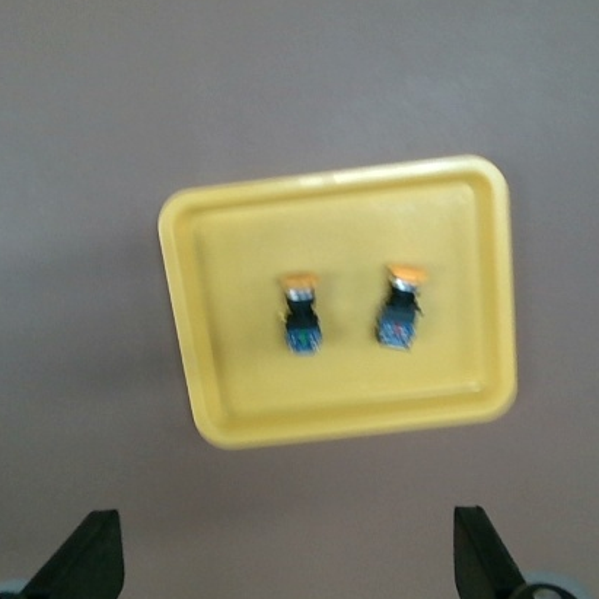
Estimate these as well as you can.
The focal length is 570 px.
[request] State the gripper-frame displacement from the fingertips to the yellow tray @ 430,214. Report lengths in centimeters.
[reply] right 11.9 centimeters / up 11.0 centimeters / forward 41.2 centimeters
